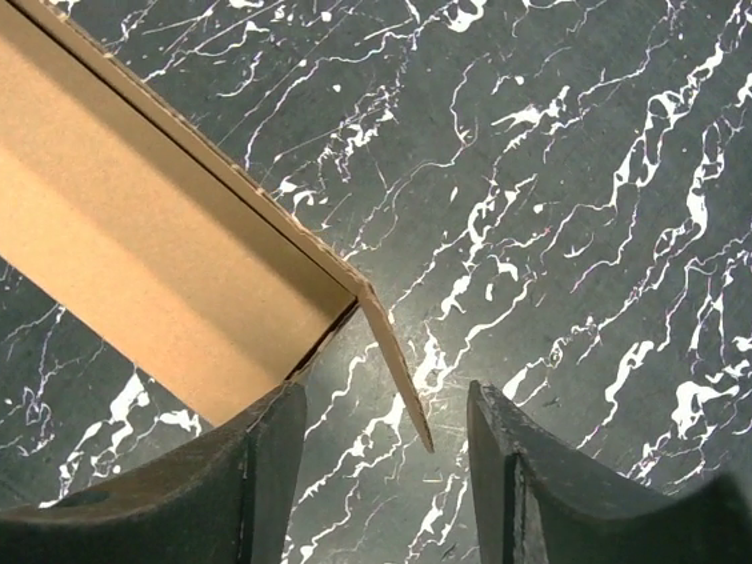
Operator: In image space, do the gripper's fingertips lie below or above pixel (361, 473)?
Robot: above
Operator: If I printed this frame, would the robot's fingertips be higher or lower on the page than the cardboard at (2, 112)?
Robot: lower
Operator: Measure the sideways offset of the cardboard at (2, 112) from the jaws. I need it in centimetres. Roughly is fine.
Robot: 11 cm to the left
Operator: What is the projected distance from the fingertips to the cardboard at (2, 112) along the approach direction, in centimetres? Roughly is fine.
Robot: 8 cm
